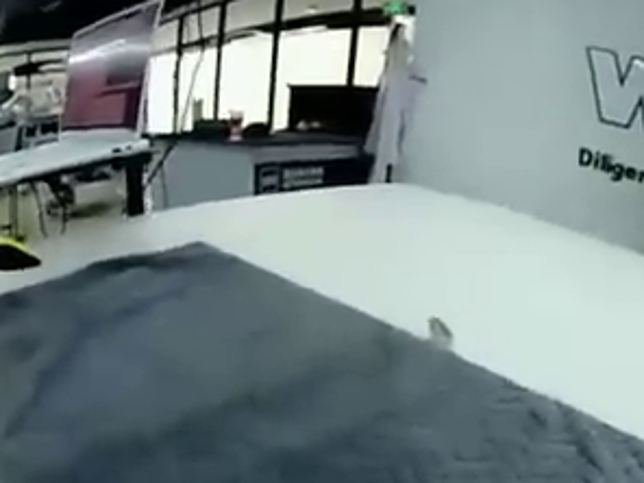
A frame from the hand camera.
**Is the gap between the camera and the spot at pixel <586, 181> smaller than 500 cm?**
yes

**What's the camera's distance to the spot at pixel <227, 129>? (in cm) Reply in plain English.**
Along the camera's viewing axis, the spot at pixel <227, 129> is 267 cm out.

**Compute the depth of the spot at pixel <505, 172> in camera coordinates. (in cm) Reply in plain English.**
The camera is separated from the spot at pixel <505, 172> by 269 cm.

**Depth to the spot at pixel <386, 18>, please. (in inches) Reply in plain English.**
Looking through the camera, the spot at pixel <386, 18> is about 145 in away.

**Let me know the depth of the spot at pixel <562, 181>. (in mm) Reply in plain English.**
From where the picture was taken, the spot at pixel <562, 181> is about 2484 mm away.

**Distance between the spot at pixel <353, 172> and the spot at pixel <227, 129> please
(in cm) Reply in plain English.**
The segment joining the spot at pixel <353, 172> and the spot at pixel <227, 129> has a length of 84 cm.

